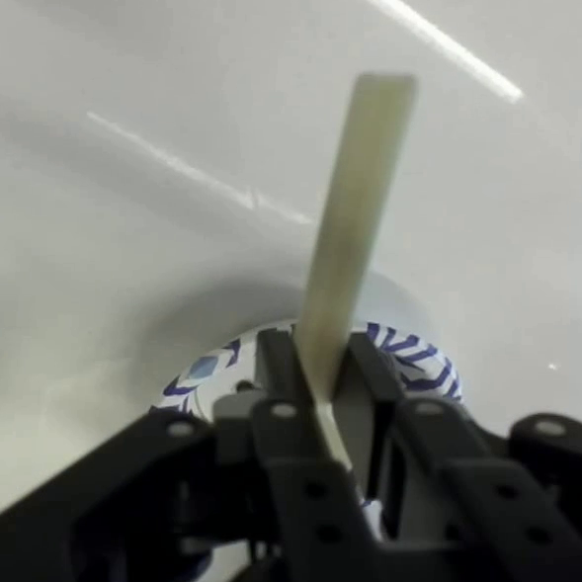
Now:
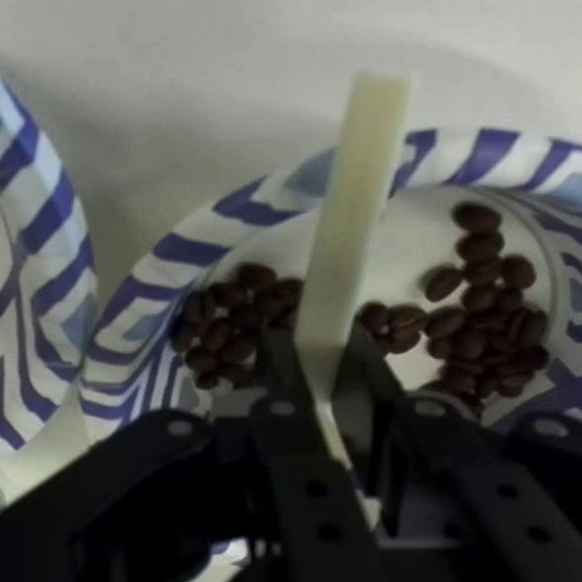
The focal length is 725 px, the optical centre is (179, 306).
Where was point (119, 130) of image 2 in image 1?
[7, 267]
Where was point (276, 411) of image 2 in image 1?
on the gripper
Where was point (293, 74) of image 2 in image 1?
[103, 252]
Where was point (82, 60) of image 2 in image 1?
out of view
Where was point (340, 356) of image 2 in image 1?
on the gripper
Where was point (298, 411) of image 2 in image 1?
on the gripper
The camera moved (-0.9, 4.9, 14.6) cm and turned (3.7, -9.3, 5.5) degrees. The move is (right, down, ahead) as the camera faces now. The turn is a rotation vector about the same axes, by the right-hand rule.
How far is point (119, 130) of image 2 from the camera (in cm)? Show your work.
In image 1: (7, 267)
Lens distortion: small
Corrected for the turn = (7, 267) rotated by (-3.7, 9.3, -5.5) degrees = (127, 325)
Shift in y = 325 - 130 = 195 px
Pixels from centre = 325 - 306 = 19 px
Depth = (focal length · move down - pixels from centre · move ahead) / shift = (725 · 4.9 - 19 · 14.6) / 195 = (3552.5 - 277.4) / 195 = 3275.1 / 195 = 16.8 cm
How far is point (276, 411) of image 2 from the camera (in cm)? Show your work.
In image 1: it moves with the camera, so can't triangulate
Estimated depth ≈ 12.7 cm
